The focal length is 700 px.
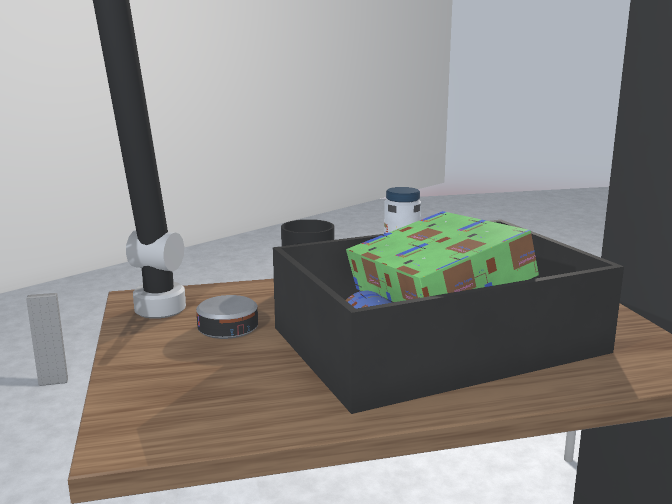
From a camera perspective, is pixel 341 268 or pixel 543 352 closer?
pixel 543 352

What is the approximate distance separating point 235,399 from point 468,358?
27.4cm

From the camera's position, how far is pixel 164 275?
1035 mm

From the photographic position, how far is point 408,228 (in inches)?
39.57

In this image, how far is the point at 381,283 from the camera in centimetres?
91.6

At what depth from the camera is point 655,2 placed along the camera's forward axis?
1155mm

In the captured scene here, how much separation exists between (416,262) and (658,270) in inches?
22.24

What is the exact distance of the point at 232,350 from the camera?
93.0 cm

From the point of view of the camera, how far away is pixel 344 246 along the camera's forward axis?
0.999 meters

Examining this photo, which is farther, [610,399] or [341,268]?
[341,268]

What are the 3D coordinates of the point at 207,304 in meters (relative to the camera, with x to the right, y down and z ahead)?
(-0.181, 0.074, 0.993)

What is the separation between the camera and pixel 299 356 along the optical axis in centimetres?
91.2

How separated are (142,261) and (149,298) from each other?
0.055 meters

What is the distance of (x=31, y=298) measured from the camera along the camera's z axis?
8.537 ft

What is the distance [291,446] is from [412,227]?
1.326ft

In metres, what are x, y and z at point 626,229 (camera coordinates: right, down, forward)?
(0.532, -0.041, 1.273)
